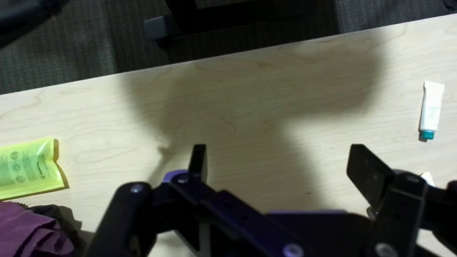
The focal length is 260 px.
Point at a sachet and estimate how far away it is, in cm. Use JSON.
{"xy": [29, 167], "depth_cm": 30.3}
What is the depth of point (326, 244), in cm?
8.2
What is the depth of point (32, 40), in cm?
106.8
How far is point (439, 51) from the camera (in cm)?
32.0
